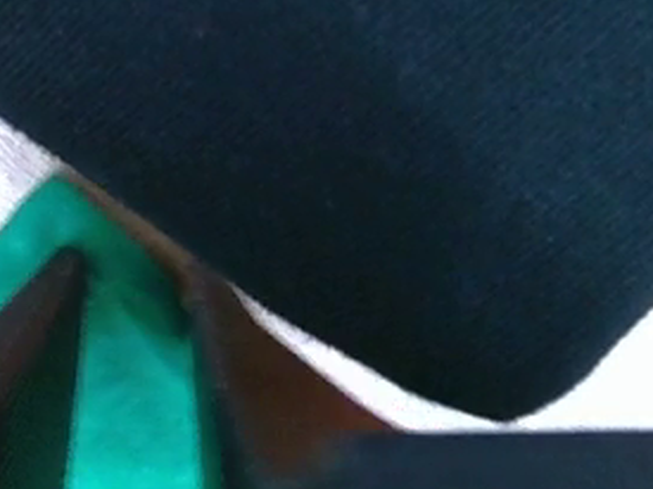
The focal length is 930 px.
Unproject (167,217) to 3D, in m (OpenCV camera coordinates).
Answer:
(-0.011, -0.002, 0.066)

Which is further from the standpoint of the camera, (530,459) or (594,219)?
(594,219)

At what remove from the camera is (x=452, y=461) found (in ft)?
0.114

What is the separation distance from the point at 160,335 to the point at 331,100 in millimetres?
104

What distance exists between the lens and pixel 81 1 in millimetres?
57

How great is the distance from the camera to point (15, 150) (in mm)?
143

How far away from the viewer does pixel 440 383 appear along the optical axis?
67 millimetres

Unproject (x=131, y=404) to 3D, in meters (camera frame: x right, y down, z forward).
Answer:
(-0.033, 0.027, 0.159)

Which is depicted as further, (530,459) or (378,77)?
(378,77)

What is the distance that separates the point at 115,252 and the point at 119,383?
0.023 m

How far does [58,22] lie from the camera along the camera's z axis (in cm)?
5.8

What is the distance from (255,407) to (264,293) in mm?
22

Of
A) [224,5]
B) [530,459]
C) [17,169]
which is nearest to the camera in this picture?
[530,459]

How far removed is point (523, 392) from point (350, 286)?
0.044 ft

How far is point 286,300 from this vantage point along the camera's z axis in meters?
0.068

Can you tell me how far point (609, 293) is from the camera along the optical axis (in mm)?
62

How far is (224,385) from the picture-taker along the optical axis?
9.1cm

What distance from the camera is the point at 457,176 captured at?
59mm

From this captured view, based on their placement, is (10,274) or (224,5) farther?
(10,274)

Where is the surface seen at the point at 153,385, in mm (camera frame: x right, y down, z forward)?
(-30, 24, 158)

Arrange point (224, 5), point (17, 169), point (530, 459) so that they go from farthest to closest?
point (17, 169), point (224, 5), point (530, 459)

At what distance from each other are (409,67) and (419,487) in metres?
0.030
